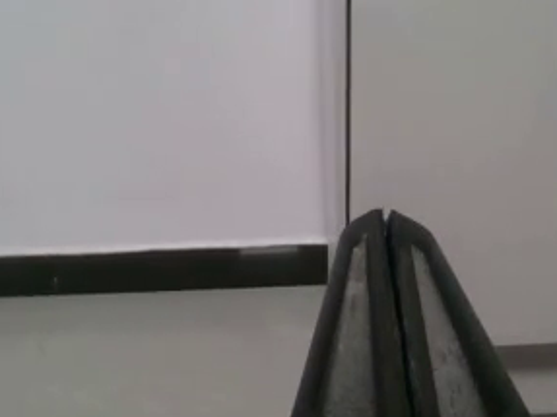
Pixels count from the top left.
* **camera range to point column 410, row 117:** 35.2cm
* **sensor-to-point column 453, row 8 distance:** 32.0cm
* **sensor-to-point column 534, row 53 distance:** 33.3cm
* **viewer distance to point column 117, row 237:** 62.0cm
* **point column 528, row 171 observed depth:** 37.2cm
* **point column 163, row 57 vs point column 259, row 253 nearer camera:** point column 163, row 57
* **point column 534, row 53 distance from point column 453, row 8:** 5.3cm
